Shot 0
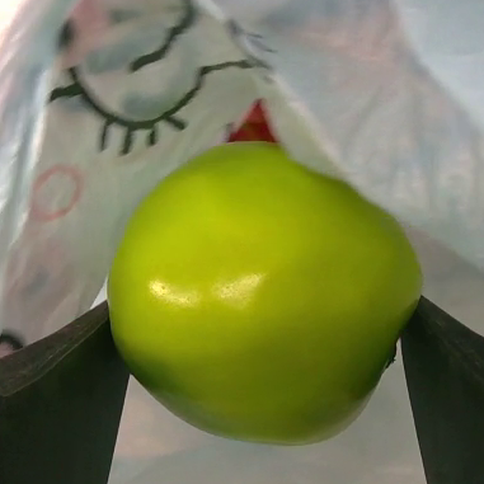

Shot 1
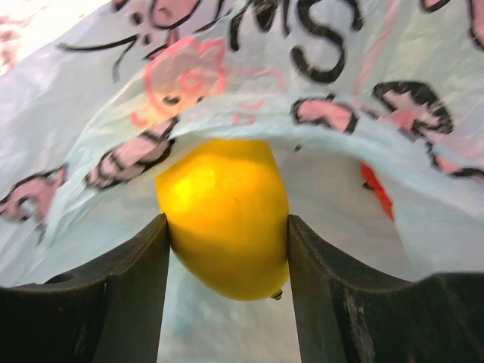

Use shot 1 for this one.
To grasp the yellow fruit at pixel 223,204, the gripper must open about 55mm.
